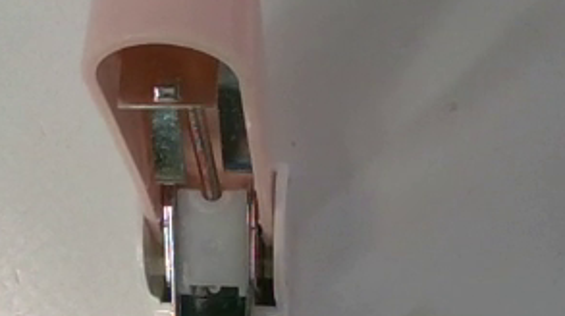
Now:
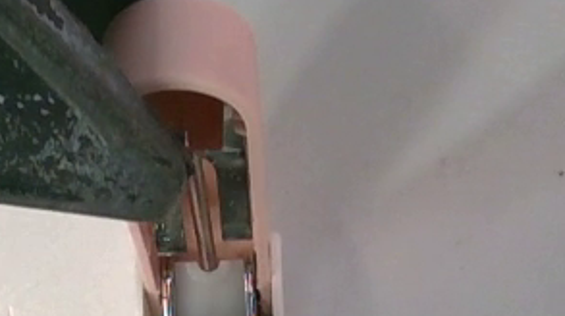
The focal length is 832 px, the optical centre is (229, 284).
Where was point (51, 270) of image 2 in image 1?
[56, 232]
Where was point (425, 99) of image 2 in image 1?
[435, 40]
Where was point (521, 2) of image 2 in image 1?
out of view
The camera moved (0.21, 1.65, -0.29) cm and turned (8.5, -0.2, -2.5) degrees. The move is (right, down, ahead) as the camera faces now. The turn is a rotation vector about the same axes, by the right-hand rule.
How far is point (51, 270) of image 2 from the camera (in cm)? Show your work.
In image 1: (56, 232)
Lens distortion: small
Corrected for the turn = (56, 232) rotated by (-8.5, 0.2, 2.5) degrees = (59, 348)
Disparity in y = 348 - 270 = 78 px
Pixels from centre = 348 - 284 = 64 px
Depth = (focal length · move down - pixels from centre · move ahead) / disparity = (832 · 1.65 - 64 · (-0.29)) / 78 = (1372.8 - (-18.56)) / 78 = 1391.36 / 78 = 17.8 cm
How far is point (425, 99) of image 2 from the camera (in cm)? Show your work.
In image 1: (435, 40)
Lens distortion: small
Corrected for the turn = (435, 40) rotated by (-8.5, 0.2, 2.5) degrees = (439, 178)
Disparity in y = 178 - 99 = 79 px
Pixels from centre = 178 - 284 = -106 px
Depth = (focal length · move down - pixels from centre · move ahead) / disparity = (832 · 1.65 - (-106) · (-0.29)) / 79 = (1372.8 - 30.74) / 79 = 1342.06 / 79 = 17.0 cm
